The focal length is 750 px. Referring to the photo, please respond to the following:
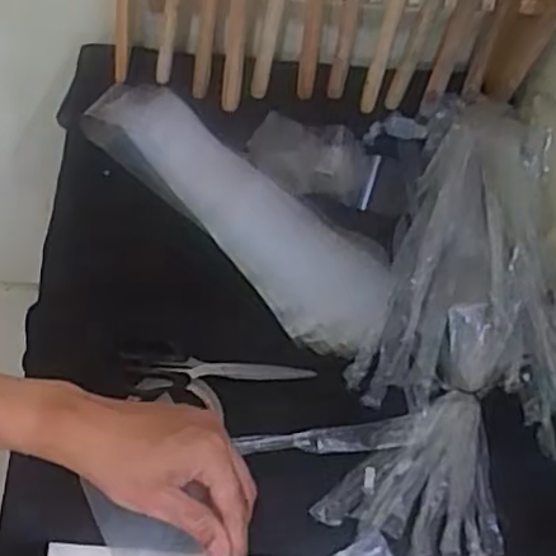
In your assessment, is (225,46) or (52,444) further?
(225,46)

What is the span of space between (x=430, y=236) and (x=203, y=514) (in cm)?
45.3

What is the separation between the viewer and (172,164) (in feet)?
2.756

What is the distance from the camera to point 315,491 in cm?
70.3

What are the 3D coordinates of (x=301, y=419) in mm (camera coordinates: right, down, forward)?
(20, 136, 736)

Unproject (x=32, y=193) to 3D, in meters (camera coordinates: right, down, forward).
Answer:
(-0.416, -0.144, 1.226)

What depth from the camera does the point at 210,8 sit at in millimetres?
894

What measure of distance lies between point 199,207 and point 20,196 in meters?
0.532

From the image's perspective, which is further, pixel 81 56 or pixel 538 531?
pixel 81 56

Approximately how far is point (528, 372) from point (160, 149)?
44.9 cm

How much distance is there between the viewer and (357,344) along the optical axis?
2.543 feet

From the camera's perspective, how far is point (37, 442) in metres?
0.440

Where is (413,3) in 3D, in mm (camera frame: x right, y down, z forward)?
(145, -304, 863)

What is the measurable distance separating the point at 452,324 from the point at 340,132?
265 mm

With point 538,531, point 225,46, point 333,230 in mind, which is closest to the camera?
point 538,531

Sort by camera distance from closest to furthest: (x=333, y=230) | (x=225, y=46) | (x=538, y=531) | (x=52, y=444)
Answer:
1. (x=52, y=444)
2. (x=538, y=531)
3. (x=333, y=230)
4. (x=225, y=46)

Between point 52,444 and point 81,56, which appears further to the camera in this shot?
point 81,56

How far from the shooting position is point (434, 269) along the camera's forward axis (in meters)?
0.807

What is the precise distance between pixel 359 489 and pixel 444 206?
0.317 meters

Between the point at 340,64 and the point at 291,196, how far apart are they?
188 mm

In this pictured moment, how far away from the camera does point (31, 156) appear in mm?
1139

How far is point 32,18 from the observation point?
0.888 m

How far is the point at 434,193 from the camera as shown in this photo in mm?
850
